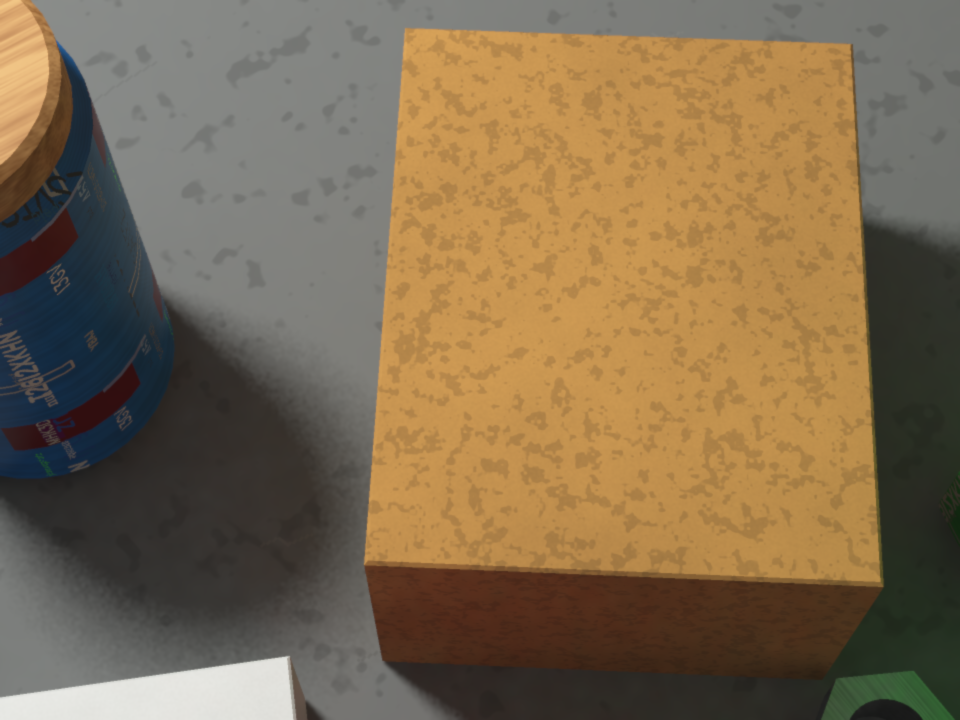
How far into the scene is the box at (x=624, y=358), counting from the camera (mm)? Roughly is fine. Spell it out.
three hundred eighty-seven millimetres
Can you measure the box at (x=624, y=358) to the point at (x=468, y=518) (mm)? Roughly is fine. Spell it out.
fifty-one millimetres
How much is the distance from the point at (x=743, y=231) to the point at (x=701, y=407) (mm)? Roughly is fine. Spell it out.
forty-six millimetres
